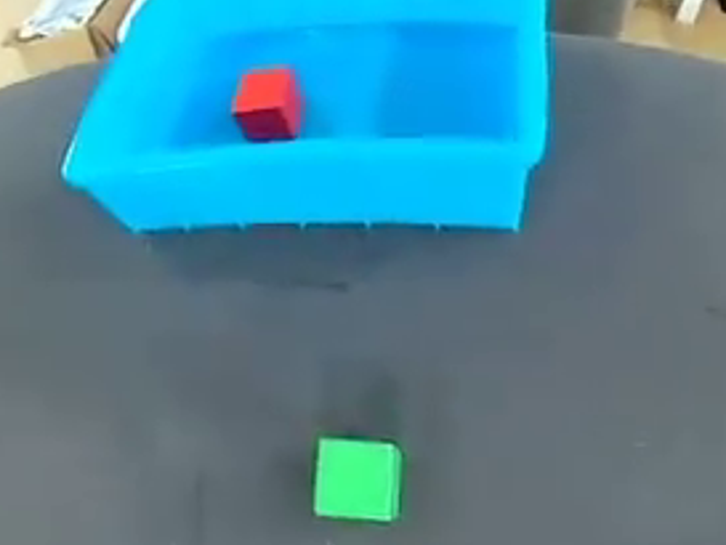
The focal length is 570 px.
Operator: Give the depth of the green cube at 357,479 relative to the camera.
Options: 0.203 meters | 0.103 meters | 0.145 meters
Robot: 0.203 meters
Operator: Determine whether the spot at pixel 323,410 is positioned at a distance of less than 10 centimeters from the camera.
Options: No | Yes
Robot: No
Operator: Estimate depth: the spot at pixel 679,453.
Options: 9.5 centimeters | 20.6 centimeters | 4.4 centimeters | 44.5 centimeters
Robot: 20.6 centimeters
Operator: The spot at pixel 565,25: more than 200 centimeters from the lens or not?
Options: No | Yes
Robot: No
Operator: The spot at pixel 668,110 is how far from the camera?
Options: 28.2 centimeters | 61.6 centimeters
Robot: 28.2 centimeters
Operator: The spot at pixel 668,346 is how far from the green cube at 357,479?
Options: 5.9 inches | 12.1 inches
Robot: 5.9 inches
